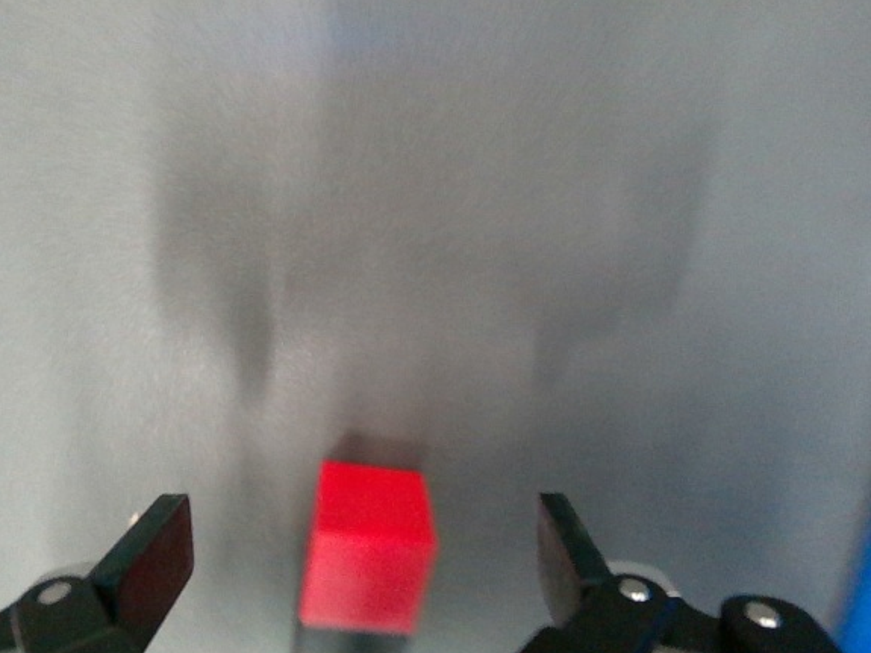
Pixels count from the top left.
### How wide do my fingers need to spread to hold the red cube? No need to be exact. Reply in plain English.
About 3 centimeters.

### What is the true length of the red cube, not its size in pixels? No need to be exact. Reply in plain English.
It's about 5 centimeters long.

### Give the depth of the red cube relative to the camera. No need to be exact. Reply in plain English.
Roughly 16 centimeters.

